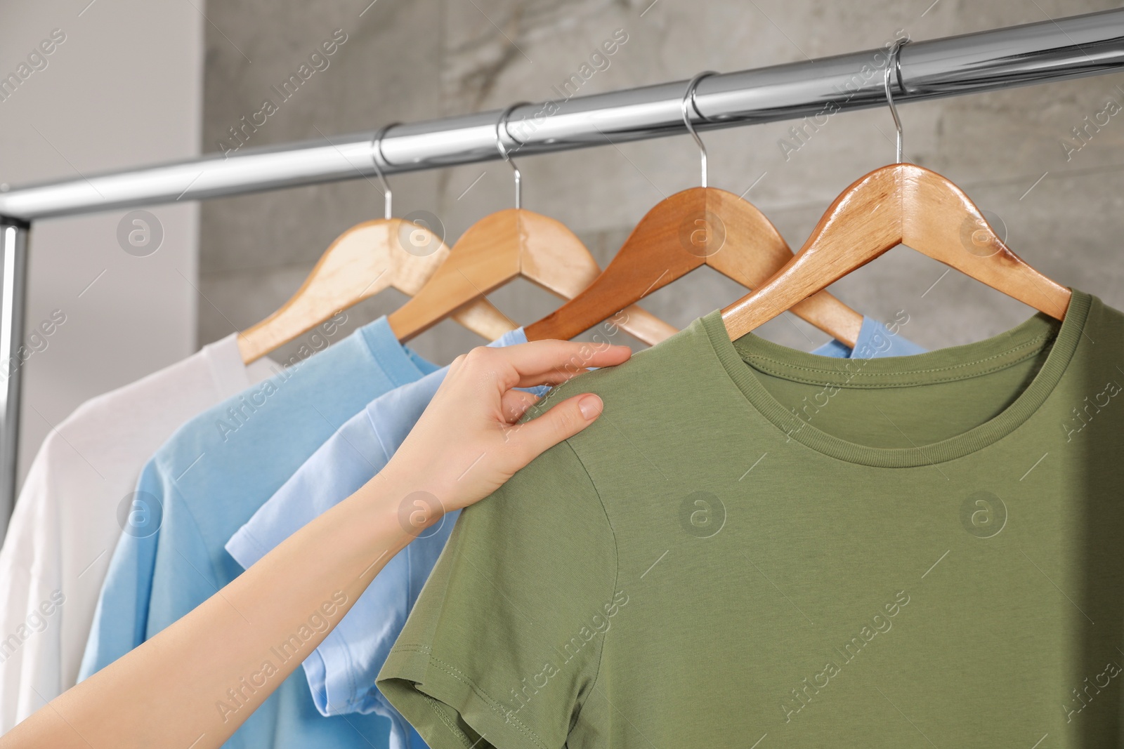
### distance from camera to the light blue t-shirt at (417, 559) (millimetres)? Roughly is fine. Digits only.
874

